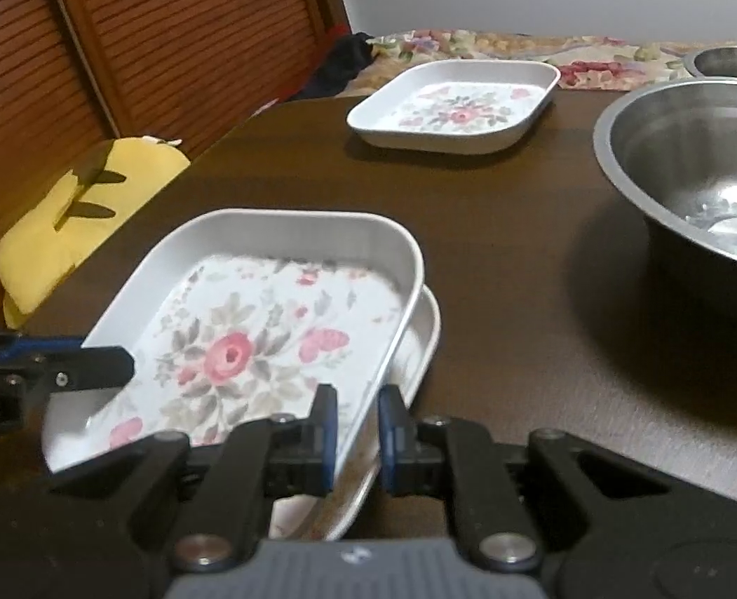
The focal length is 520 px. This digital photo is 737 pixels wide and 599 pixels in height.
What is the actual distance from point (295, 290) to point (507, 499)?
0.144m

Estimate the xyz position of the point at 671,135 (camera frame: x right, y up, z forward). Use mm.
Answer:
(160, 85, 231)

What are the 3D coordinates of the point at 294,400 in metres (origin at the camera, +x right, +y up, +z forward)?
(-0.024, -0.033, 0.169)

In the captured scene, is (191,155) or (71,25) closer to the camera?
(71,25)

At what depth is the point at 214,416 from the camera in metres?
0.173

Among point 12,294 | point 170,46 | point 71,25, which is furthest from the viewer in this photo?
point 170,46

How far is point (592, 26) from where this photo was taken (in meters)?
1.724

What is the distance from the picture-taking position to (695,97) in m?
0.226

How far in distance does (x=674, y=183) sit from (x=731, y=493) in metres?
0.167

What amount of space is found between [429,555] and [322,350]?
4.89 inches

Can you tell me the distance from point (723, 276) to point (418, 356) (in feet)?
0.382

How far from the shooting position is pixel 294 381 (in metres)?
0.174

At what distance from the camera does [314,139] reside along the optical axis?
423 mm

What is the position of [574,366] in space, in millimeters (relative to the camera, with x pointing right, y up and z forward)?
(80, -26, 190)

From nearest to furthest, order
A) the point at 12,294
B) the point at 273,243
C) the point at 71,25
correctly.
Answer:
the point at 273,243, the point at 12,294, the point at 71,25

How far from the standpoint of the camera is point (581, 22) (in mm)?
1735

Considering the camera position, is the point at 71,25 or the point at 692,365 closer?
the point at 692,365

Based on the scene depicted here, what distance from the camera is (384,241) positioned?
0.190 m

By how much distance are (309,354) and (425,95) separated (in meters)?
0.326

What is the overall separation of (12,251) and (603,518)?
779mm

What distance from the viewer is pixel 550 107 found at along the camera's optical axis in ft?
1.192

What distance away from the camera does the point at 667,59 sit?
3.298ft

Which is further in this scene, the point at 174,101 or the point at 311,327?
the point at 174,101
